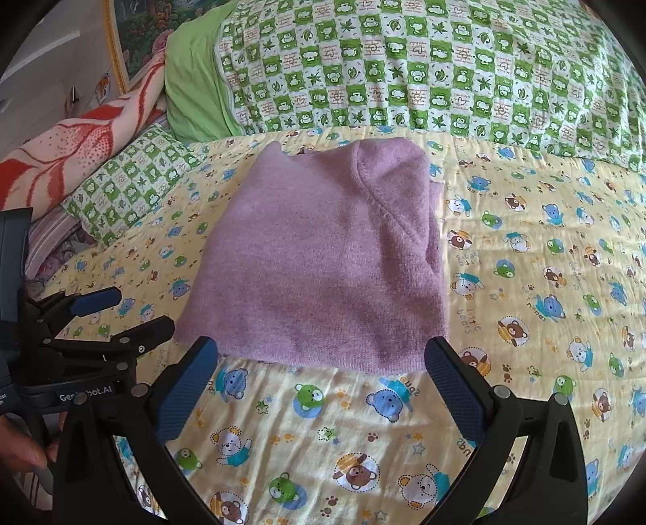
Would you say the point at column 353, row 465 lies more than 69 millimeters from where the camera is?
yep
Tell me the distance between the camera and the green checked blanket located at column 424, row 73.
304 millimeters, roughly.
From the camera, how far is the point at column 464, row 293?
I'd estimate 211 millimeters.
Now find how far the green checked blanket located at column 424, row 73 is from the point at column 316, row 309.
Best guess: 428 millimeters.
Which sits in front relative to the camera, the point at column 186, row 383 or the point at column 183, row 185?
The point at column 186, row 383 is in front.
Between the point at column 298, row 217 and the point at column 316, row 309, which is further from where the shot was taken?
Looks like the point at column 298, row 217.
